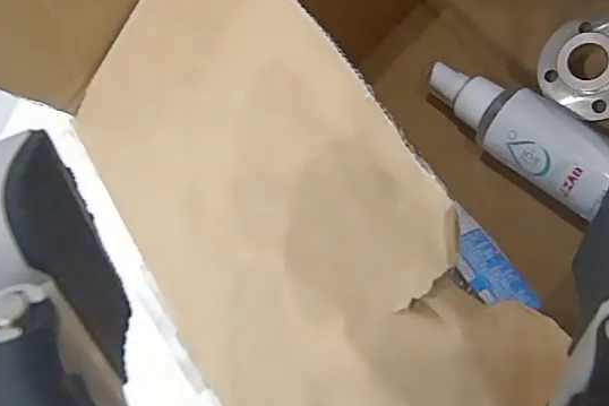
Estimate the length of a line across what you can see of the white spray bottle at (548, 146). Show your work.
True size ≈ 3.9 cm
Edges: (527, 181), (570, 111)
Size in the image = √((570 - 527)² + (181 - 111)²) = 82 px
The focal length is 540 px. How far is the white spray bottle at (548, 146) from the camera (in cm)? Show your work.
Depth = focal length · true size / size in the image = 540 · 3.9 / 82 = 25.7 cm
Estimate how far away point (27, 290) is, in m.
0.086
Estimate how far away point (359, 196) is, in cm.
16.7
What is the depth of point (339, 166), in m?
0.171
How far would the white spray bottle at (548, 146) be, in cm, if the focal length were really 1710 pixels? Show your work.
Depth = focal length · true size / size in the image = 1710 · 3.9 / 82 = 81.3 cm
